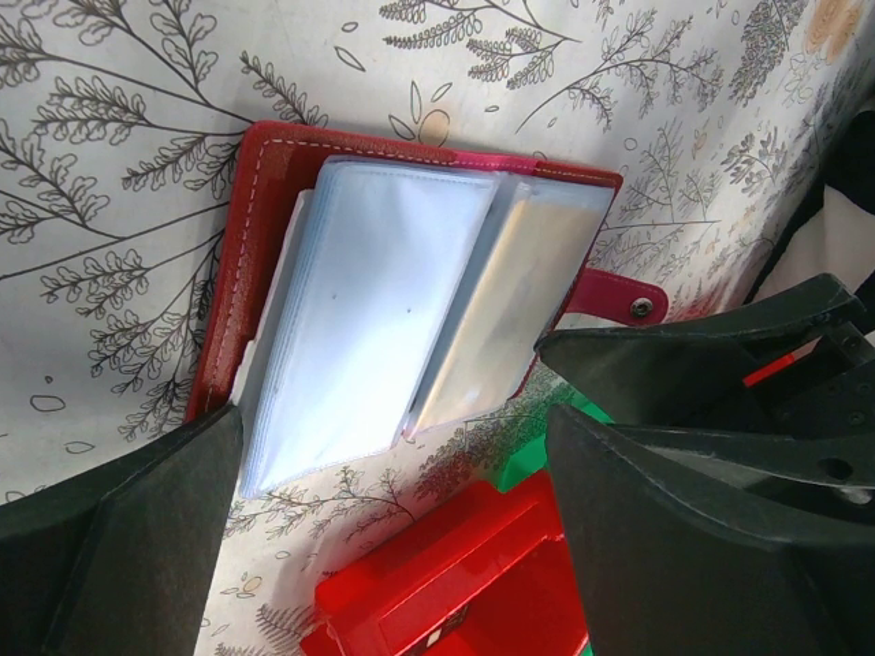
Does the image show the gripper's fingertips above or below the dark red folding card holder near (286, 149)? Below.
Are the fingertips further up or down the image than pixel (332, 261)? Down.
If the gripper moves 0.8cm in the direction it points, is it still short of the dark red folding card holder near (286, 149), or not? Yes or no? Yes.
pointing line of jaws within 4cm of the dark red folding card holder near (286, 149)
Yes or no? No.
